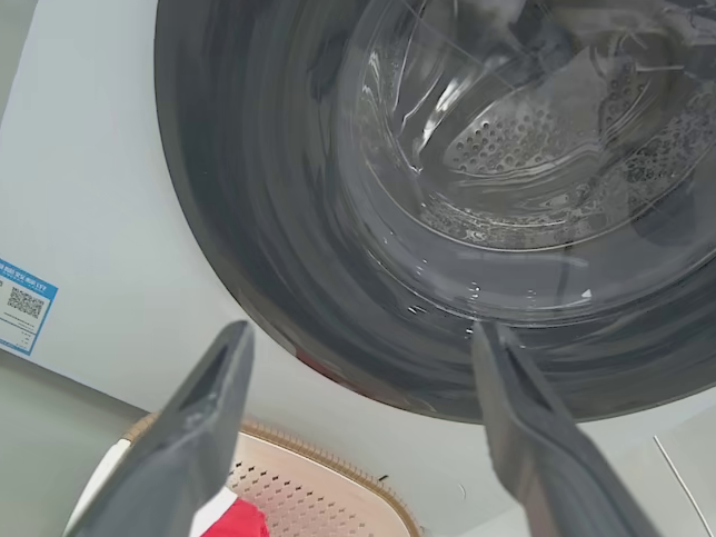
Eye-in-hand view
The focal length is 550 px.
Estimate how far from the lens the basket located at x=335, y=498 is.
[a] 0.31 m [b] 0.49 m
[b] 0.49 m

Along the viewing direction, how far away is the surface at x=440, y=523?
[a] 0.17 m [b] 0.65 m [c] 0.33 m
[b] 0.65 m

Depth of the surface at x=55, y=278 from the viewer?
[a] 1.91 m [b] 0.91 m [c] 0.21 m [d] 0.43 m
[d] 0.43 m

Any idea how far the basket located at x=335, y=498 is from the surface at x=318, y=97?
[a] 0.36 m [b] 0.19 m
[a] 0.36 m

